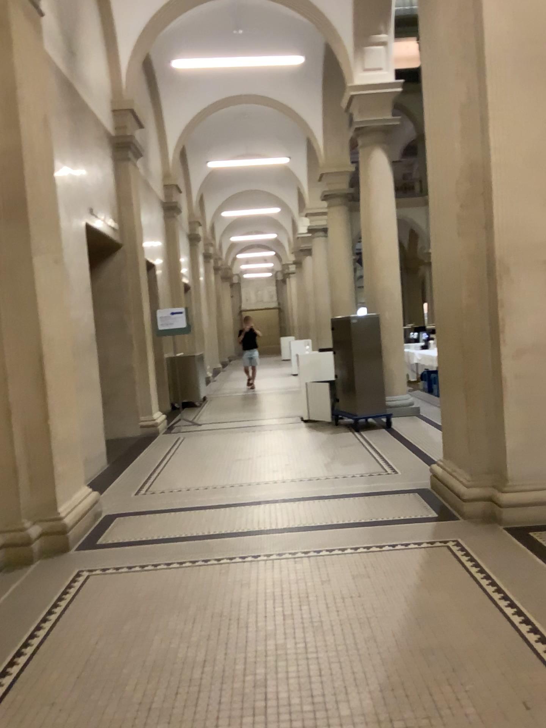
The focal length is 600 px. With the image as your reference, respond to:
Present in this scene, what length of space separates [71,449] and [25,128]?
91.5 inches

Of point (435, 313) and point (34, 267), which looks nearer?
point (34, 267)

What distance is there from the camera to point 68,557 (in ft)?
12.9

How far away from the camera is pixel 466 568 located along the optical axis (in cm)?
330

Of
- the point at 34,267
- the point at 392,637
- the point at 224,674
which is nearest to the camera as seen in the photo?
the point at 224,674

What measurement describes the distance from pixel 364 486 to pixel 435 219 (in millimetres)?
2172

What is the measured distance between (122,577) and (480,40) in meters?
4.11

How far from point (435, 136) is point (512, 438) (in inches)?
83.9

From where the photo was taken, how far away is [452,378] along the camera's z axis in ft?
14.6

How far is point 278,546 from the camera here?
386 cm

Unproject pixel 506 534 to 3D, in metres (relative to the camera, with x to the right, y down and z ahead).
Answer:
(1.45, 1.08, 3.75)

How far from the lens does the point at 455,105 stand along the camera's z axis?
13.3 feet

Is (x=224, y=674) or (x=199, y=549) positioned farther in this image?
(x=199, y=549)

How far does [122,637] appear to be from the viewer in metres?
2.85

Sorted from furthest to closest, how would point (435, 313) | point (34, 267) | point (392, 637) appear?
point (435, 313) > point (34, 267) > point (392, 637)

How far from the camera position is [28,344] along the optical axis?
4.12 m

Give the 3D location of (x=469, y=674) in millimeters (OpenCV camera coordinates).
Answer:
(763, 1220, 2350)

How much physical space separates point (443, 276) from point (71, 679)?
3362mm

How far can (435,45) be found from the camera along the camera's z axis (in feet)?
13.5

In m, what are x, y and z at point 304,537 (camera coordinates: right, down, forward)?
(0.20, 1.16, 3.97)

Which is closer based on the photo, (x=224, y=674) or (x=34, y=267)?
(x=224, y=674)

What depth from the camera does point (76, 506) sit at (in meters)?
4.48

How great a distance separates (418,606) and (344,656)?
56cm
